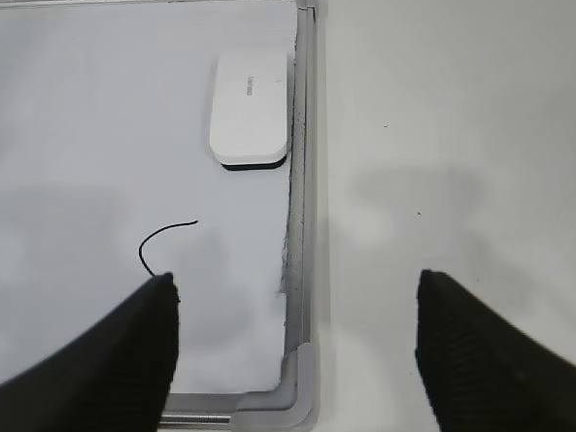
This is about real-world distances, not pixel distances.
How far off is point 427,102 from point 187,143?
0.219 metres

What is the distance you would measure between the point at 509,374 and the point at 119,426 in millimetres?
67

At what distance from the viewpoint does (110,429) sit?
0.275ft

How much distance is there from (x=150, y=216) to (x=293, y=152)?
0.125 m

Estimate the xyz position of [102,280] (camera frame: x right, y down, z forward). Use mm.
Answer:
(-129, 45, 339)

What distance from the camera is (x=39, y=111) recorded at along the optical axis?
0.441 meters

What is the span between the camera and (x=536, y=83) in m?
0.438

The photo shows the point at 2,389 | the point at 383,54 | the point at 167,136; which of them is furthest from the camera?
the point at 383,54

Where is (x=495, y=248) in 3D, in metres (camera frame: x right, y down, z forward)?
(0.152, 0.023, 0.348)

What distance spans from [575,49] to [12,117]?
53.7 centimetres

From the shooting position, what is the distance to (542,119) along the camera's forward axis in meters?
0.413

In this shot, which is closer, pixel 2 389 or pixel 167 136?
pixel 2 389

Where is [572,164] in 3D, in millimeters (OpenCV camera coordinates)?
(232, -42, 385)

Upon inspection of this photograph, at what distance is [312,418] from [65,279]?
19.4cm

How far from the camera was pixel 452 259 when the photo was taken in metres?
0.345

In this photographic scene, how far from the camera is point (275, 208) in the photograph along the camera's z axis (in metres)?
0.364

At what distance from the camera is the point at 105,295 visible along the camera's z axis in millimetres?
332

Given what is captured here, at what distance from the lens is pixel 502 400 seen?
0.074m

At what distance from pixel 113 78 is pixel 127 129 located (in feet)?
0.246

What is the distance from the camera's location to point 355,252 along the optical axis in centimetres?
35.2

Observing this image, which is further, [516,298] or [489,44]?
[489,44]

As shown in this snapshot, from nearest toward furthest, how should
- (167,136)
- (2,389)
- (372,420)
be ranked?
(2,389), (372,420), (167,136)

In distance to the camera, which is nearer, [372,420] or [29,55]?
[372,420]
